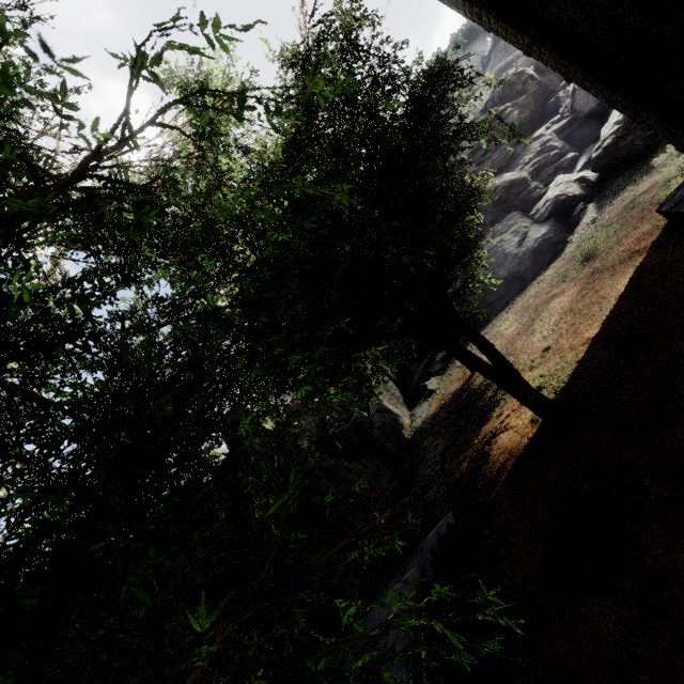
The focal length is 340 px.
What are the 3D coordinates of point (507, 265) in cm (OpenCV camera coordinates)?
(960, -444, 1989)

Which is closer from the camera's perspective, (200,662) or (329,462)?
(200,662)

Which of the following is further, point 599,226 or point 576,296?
point 599,226

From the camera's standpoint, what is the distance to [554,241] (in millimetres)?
18016

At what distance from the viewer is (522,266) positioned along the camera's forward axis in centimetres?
1911

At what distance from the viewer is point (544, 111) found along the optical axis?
23.9 m

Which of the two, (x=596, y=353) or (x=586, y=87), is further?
(x=586, y=87)

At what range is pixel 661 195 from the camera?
11.8 m

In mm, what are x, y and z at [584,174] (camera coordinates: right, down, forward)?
(12962, -8956, 18312)

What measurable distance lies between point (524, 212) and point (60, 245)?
2419cm

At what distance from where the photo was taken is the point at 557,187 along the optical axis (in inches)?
731

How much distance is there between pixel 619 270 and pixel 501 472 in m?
7.70

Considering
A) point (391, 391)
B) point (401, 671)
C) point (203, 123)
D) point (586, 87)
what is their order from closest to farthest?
point (203, 123), point (401, 671), point (586, 87), point (391, 391)

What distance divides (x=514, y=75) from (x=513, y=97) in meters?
1.42

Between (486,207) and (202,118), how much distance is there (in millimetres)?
25728

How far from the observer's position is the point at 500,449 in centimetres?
986

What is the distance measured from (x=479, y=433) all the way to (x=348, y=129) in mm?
9989

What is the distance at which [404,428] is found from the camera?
18812mm

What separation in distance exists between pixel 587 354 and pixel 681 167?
8.90 m

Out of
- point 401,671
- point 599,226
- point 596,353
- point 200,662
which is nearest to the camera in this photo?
point 200,662

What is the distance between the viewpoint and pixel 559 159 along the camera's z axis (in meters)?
21.2

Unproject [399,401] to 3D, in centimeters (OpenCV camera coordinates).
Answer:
(367, 380, 2192)

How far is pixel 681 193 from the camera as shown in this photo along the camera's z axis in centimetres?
975
